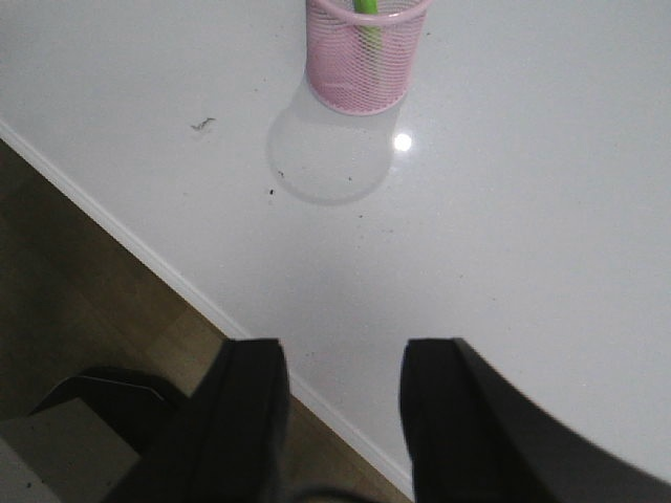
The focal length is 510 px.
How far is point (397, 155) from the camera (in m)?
0.379
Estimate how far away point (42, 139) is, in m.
0.375
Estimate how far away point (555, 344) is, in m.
0.335
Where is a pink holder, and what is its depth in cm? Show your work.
Pixel: (360, 52)
Endpoints: (307, 57), (413, 57)
Apparent size = 413 − 307 = 106 px
Physical size ≈ 7.3 cm
Depth = focal length × physical size ÷ apparent size = 510 × 7.3 ÷ 106 = 35.1 cm
